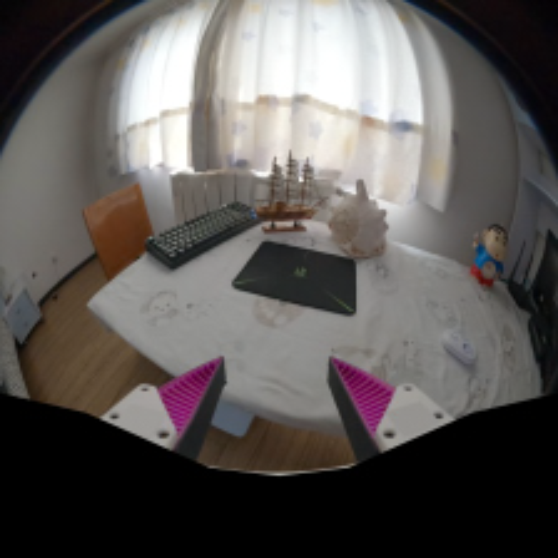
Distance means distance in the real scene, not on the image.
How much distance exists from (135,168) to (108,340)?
3.853 feet

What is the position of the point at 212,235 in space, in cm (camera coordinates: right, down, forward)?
(-17.1, -11.0, 53.7)

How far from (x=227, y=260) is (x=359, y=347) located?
343 mm

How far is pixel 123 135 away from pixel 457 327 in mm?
1852

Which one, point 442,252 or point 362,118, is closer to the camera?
point 362,118

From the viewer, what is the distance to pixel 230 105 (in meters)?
0.71

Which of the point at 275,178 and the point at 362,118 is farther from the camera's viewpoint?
the point at 362,118

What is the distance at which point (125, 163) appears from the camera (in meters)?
1.01

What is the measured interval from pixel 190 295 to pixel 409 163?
784 mm

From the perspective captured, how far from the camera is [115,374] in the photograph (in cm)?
92.9

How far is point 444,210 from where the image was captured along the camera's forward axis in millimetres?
646

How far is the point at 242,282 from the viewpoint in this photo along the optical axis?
439 millimetres

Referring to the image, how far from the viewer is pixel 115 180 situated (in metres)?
1.25

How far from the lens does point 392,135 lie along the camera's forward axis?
1.859 feet

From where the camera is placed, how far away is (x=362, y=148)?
64.9 centimetres

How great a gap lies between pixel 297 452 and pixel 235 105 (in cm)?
159.0

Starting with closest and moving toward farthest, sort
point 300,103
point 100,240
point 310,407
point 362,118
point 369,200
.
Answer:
1. point 310,407
2. point 369,200
3. point 362,118
4. point 300,103
5. point 100,240

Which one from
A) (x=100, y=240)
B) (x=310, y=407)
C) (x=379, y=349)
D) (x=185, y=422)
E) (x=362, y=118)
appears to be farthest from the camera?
(x=100, y=240)

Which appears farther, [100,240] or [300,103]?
[100,240]

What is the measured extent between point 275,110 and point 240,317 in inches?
31.79

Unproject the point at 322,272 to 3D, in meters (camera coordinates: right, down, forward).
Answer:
(0.098, -0.012, 0.488)

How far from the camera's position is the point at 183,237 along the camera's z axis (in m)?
0.51

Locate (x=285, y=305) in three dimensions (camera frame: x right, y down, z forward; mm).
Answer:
(11, 50, 399)
